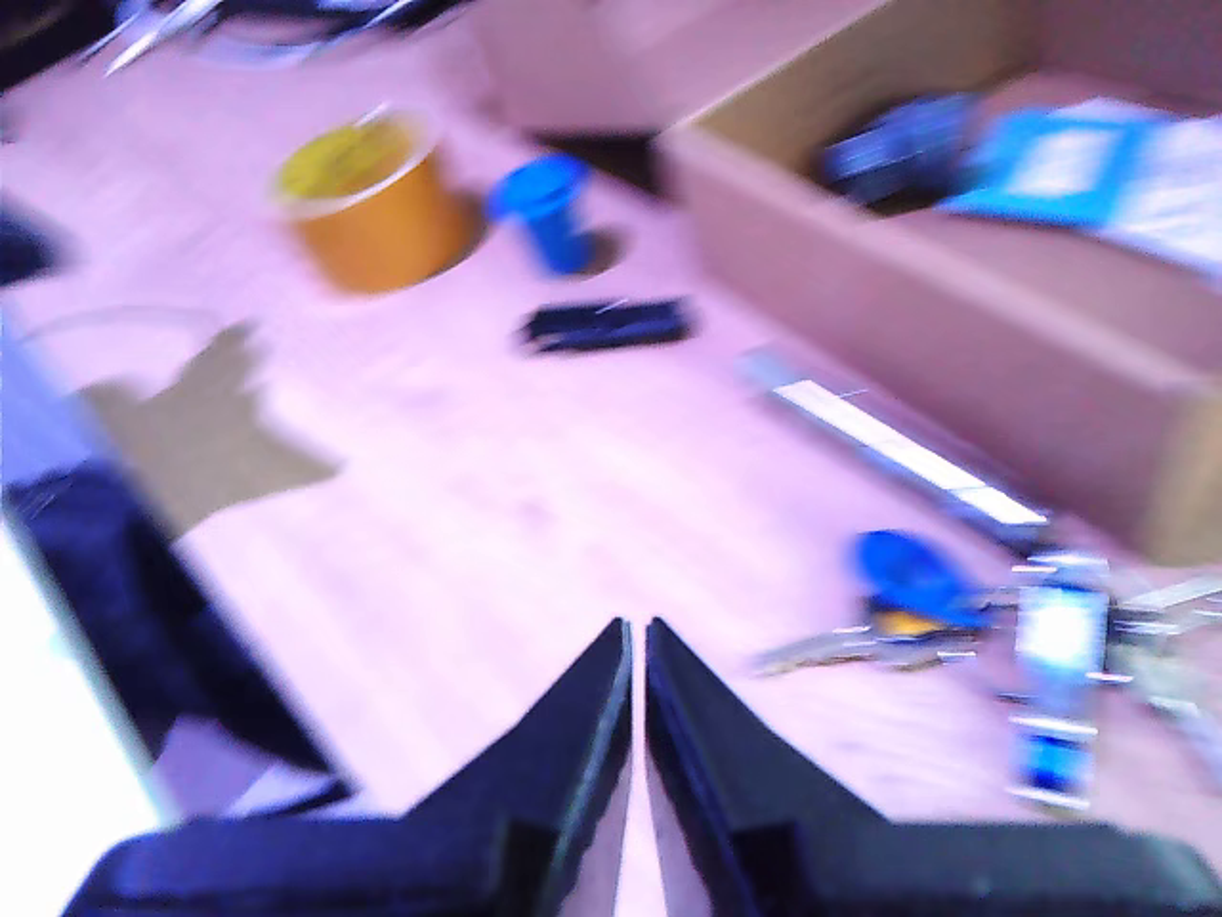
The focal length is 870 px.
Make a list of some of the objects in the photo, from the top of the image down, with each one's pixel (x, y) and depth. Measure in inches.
- dark blue object: [915, 148], 13.5 in
- blue packet: [1033, 165], 14.0 in
- dark blue object: [541, 193], 14.4 in
- orange container: [369, 199], 15.2 in
- black plastic part: [602, 325], 13.7 in
- cardboard box: [1087, 367], 8.3 in
- silver metal bar: [1020, 528], 9.5 in
- dark blue object: [900, 572], 9.7 in

